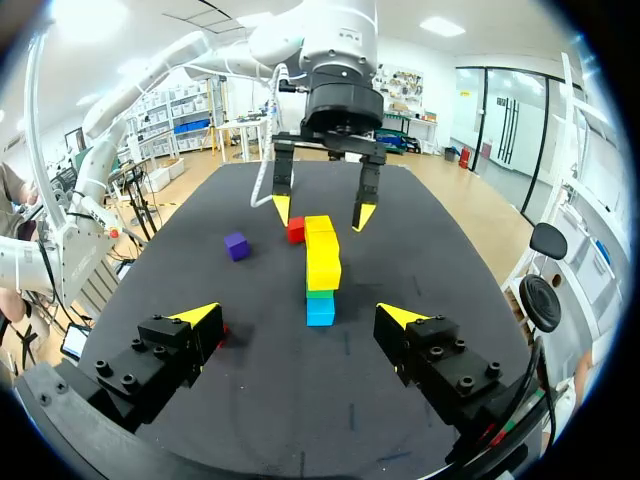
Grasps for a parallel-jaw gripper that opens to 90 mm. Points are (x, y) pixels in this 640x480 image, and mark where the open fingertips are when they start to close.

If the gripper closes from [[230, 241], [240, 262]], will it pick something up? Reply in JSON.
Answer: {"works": true}

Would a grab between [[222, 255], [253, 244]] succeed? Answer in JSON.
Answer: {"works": true}

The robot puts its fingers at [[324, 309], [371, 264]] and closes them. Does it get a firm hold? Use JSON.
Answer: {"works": false, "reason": "slips"}

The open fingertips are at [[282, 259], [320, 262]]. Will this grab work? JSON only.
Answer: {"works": false, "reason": "finger_hits_object"}

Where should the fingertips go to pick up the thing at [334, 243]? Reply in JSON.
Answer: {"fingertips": [[298, 261], [344, 258]]}

